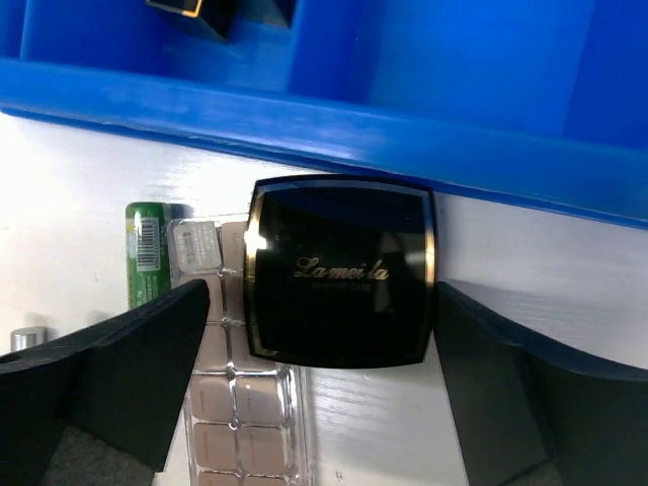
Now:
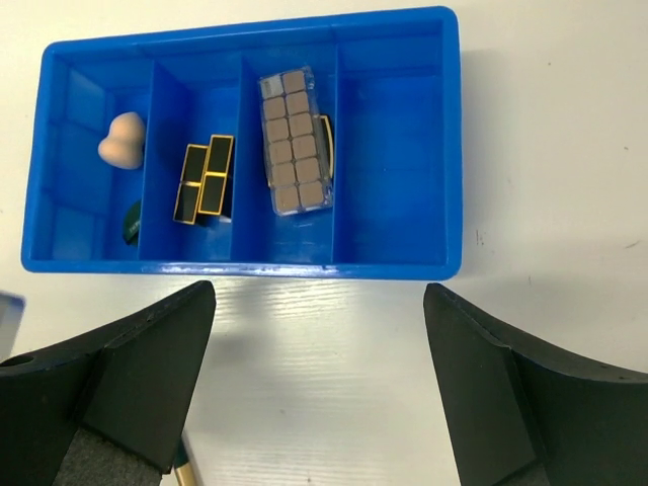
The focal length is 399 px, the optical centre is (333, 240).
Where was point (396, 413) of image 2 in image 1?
out of view
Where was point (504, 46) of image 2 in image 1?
out of view
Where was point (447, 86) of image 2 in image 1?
out of view
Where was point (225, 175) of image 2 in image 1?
out of view
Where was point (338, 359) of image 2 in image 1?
hidden
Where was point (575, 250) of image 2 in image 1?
out of view
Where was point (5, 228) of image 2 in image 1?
out of view
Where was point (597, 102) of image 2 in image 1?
out of view
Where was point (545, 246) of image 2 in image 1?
out of view
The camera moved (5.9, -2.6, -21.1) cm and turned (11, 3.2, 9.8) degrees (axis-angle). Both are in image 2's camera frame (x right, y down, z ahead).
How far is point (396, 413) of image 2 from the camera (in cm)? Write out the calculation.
Match in image 1: out of view, so can't triangulate
Estimated depth: about 33.9 cm
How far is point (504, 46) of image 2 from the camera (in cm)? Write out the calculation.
Match in image 1: out of view, so can't triangulate
Estimated depth: about 35.9 cm
